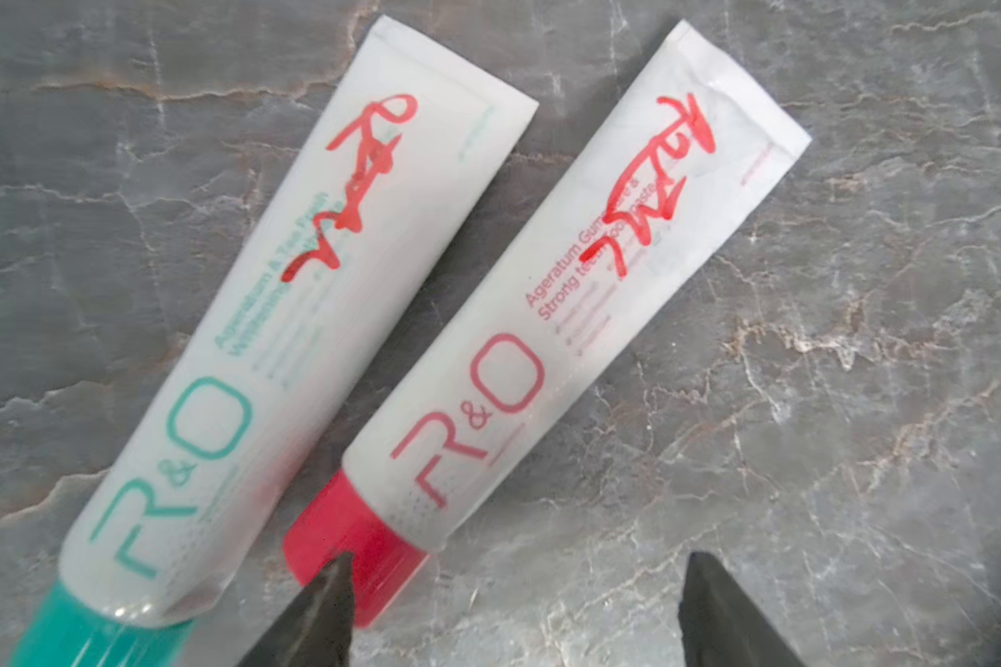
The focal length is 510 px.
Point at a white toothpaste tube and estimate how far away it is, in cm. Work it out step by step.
Location: (693, 148)
Opposite edges: (476, 288), (593, 379)
Size in pixels = sqrt((593 - 476)^2 + (379 - 288)^2) = 148 px
Actual size ≈ 3.4 cm
Depth = focal length * actual size / size in pixels = 510 * 3.4 / 148 = 11.7 cm
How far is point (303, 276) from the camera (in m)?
0.114
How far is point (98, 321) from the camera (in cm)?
12.8
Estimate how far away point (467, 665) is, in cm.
12.9
